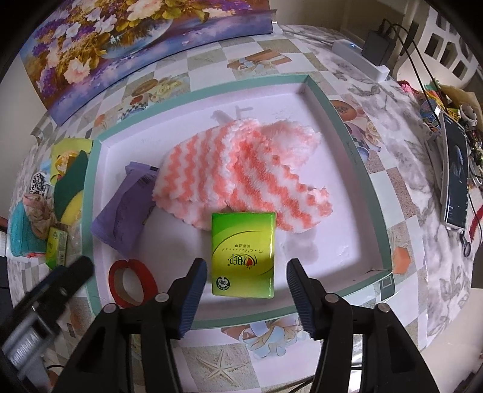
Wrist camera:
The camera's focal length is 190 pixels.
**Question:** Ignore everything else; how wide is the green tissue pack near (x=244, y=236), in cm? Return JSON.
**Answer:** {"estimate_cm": 4.5}

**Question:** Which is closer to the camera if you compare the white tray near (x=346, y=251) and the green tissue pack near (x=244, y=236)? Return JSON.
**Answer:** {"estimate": "green tissue pack"}

